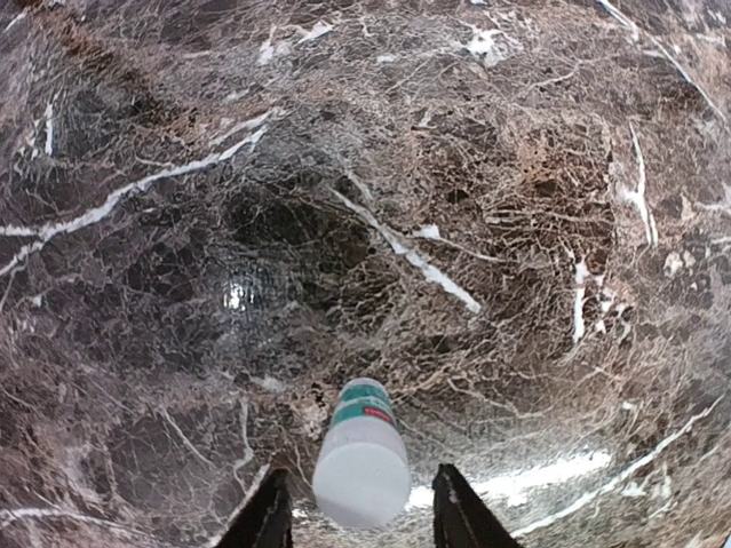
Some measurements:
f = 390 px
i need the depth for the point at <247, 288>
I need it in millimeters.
172 mm

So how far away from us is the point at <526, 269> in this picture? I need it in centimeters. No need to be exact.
17 cm

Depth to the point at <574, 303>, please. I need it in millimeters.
172 mm

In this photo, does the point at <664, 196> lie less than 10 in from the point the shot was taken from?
yep

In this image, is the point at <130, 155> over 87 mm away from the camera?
yep

